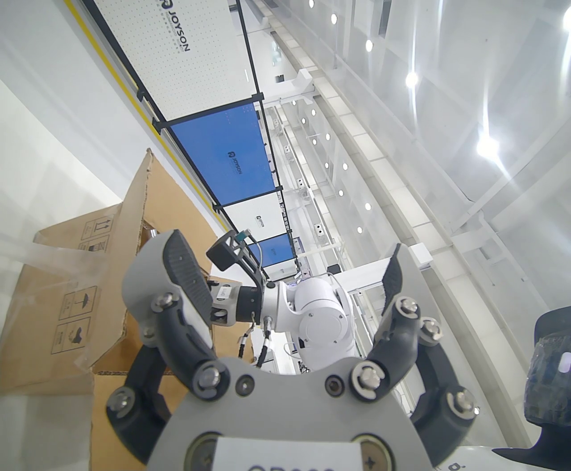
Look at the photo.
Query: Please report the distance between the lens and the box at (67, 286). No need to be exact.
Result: 25 centimeters.
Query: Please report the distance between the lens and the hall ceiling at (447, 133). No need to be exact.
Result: 373 centimeters.
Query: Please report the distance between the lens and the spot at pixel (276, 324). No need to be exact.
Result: 32 centimeters.
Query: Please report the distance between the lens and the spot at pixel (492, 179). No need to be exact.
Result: 326 centimeters.
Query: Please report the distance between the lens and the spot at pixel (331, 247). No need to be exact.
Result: 628 centimeters.
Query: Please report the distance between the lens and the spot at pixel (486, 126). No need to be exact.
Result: 304 centimeters.
